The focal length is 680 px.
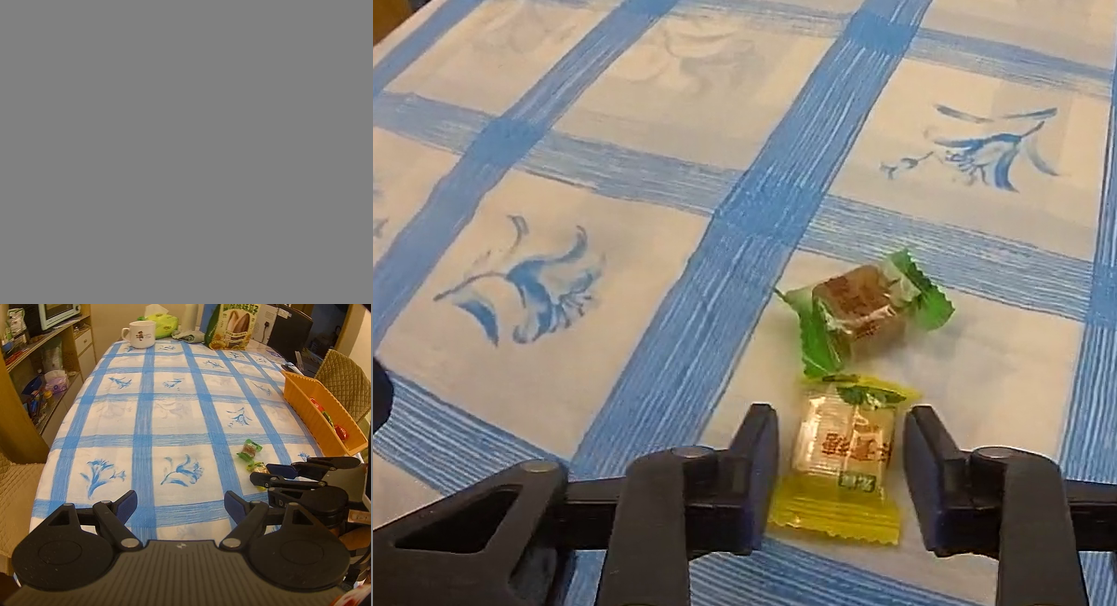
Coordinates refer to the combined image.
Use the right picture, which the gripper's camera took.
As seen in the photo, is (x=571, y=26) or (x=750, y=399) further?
(x=571, y=26)

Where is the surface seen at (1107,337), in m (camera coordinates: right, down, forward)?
(0.103, 0.011, 0.181)

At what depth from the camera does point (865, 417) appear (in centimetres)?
16.8

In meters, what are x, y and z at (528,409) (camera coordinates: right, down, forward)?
(-0.063, 0.031, 0.194)

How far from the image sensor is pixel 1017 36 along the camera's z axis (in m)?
0.272

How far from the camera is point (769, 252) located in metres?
0.217

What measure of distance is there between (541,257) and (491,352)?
0.127 feet

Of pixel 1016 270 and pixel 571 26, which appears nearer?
pixel 1016 270

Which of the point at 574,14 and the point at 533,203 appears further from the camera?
the point at 574,14

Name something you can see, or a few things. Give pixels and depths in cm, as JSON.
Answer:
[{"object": "table", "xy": [1027, 56], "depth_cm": 26.4}, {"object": "green candy", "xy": [865, 304], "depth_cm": 18.3}, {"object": "yellow candy", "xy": [841, 451], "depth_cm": 16.3}]

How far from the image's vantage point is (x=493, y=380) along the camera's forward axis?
20.2 centimetres

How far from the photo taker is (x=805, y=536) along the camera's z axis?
163 millimetres

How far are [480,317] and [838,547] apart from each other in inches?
5.20

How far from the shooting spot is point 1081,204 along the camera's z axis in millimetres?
213

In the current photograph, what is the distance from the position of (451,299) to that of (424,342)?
18mm

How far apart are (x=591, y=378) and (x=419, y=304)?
0.076 m

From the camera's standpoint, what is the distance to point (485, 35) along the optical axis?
32.7cm

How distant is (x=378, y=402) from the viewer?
135mm
